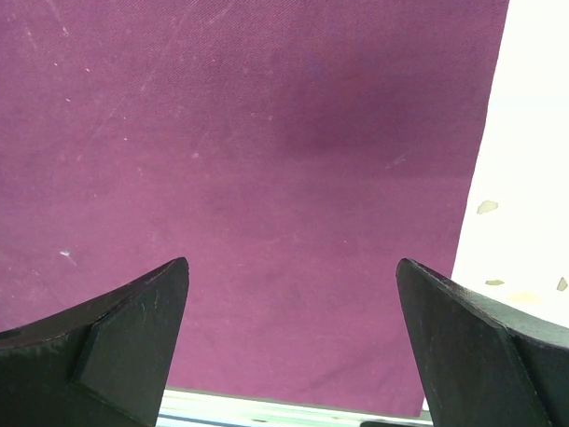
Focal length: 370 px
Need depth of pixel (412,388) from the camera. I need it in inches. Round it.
The camera is 12 in from pixel (412,388).
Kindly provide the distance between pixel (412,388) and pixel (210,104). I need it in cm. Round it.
Best guess: 27 cm.
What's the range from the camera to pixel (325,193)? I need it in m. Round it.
Somewhere near 0.20 m.
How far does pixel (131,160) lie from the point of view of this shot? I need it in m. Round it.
0.21 m or so.
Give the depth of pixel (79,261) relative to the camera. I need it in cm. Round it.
About 28 cm.
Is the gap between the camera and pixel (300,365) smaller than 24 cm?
no
